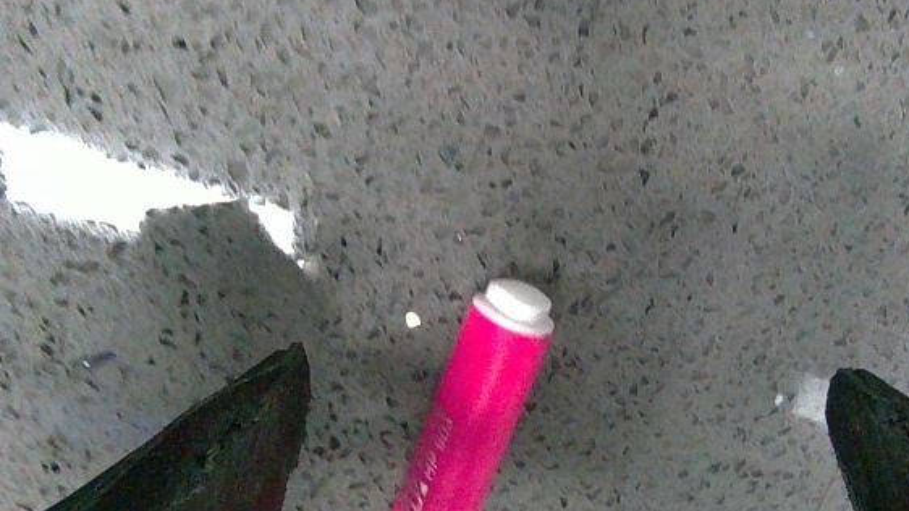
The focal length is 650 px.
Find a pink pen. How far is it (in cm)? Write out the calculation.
Pixel: (508, 325)
Edges: (418, 440), (496, 472)
Span in the image = sqrt((496 - 418)^2 + (472 - 440)^2) = 84 px
Physical span: about 1.5 cm
Distance from the camera = focal length * physical span / span in the image = 650 * 1.5 / 84 = 11.6 cm
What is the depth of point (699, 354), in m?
0.129
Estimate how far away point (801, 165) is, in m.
0.126
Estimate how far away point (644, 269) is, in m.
0.122
